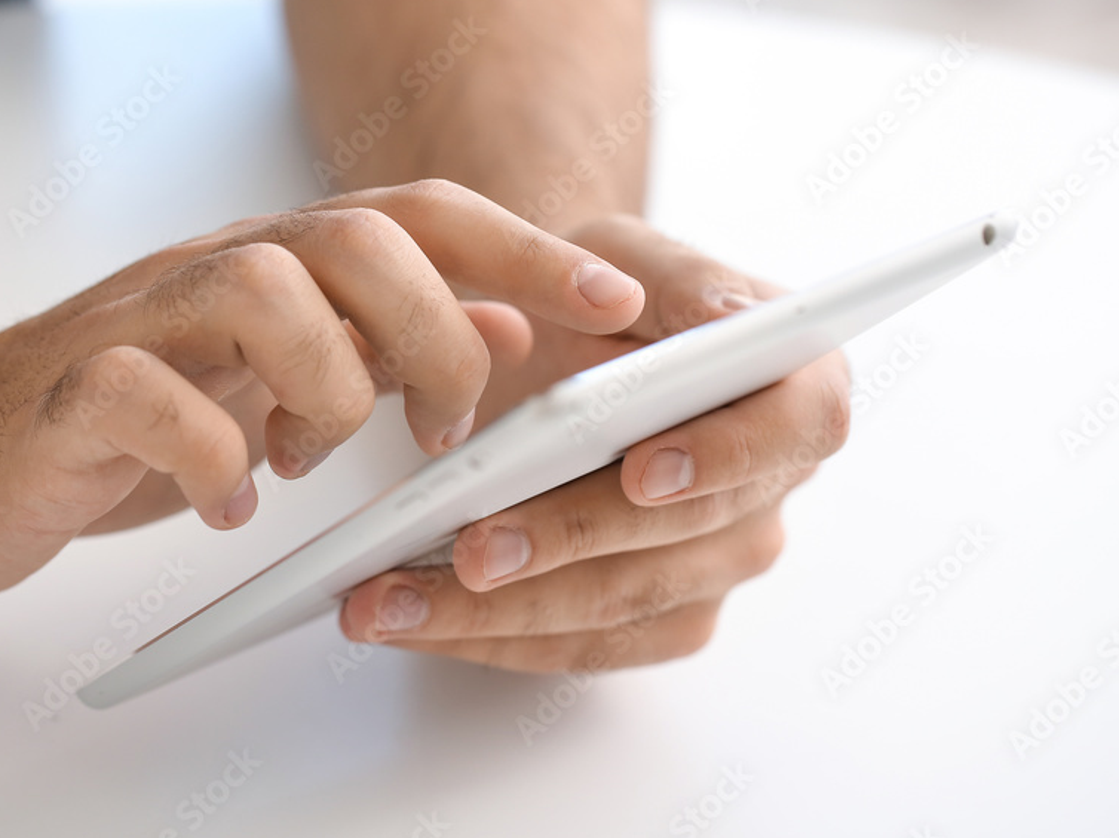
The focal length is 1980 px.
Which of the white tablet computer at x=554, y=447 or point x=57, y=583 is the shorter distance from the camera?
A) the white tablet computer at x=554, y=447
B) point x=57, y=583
A) the white tablet computer at x=554, y=447
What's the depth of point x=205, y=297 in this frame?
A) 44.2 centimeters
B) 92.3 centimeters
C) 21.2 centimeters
A) 44.2 centimeters
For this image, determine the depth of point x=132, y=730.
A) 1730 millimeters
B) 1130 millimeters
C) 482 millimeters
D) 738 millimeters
C) 482 millimeters
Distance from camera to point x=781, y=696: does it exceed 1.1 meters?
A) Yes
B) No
B) No
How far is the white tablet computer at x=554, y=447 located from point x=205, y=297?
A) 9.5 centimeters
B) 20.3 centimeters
A) 9.5 centimeters
